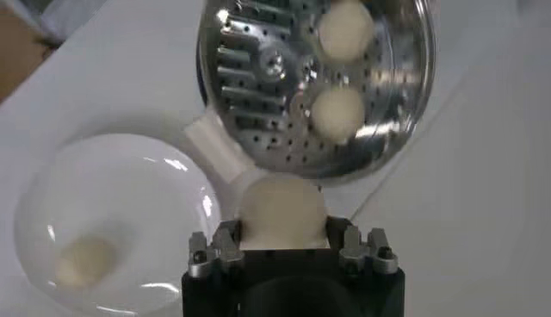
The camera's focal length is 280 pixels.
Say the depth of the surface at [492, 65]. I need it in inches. I'd say 26.5 in.
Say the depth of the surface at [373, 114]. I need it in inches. I'd say 16.7 in.
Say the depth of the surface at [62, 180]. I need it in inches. I'd say 17.6 in.
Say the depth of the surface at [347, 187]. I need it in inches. I'd say 23.9 in.
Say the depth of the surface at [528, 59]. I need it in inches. I'd say 27.7 in.
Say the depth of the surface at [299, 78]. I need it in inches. I'd say 15.4 in.
